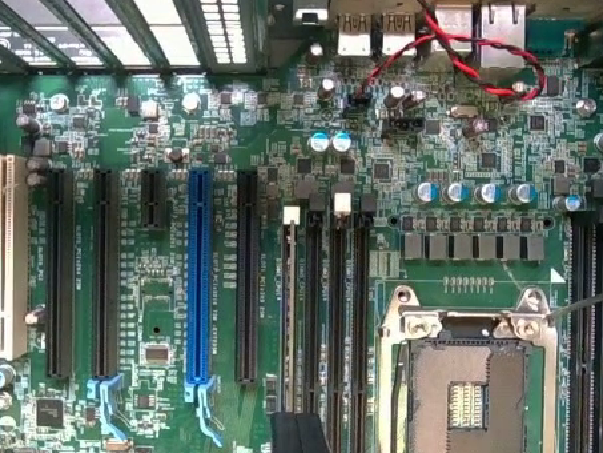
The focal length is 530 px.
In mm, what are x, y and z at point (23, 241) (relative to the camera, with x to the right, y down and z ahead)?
(-120, 7, 215)

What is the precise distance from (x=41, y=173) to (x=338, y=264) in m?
0.133

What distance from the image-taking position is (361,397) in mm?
227

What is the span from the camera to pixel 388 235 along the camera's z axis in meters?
0.232

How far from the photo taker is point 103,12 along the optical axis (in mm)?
167

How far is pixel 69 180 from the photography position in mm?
218

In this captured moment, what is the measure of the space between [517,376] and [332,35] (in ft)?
0.548

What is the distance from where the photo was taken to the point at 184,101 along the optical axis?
0.739 feet

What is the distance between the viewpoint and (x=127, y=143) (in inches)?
8.86

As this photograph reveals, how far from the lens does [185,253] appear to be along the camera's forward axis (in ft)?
0.742

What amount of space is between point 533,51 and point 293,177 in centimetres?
11.5

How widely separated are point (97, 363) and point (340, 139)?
140 millimetres

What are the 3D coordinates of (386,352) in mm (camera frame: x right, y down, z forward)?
(36, 55, 230)

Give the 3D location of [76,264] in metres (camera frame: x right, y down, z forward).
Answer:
(-0.099, 0.017, 0.223)

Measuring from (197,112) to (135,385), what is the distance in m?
0.123

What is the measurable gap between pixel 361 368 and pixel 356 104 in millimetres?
111

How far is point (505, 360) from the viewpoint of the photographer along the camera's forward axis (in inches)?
9.15

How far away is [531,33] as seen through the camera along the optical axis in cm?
22.6
